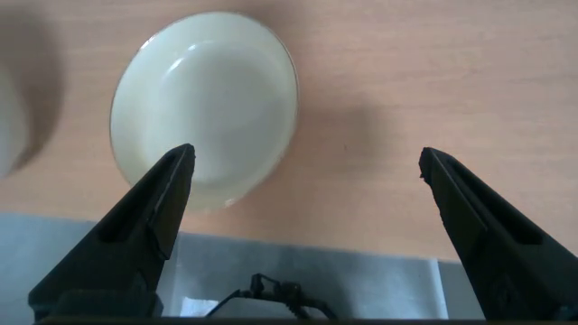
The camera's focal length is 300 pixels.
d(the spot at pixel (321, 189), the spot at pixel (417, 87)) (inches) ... 4
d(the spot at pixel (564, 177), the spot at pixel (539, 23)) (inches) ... 4
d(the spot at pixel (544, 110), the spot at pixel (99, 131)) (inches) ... 14
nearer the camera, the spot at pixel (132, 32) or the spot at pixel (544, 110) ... spot at pixel (544, 110)
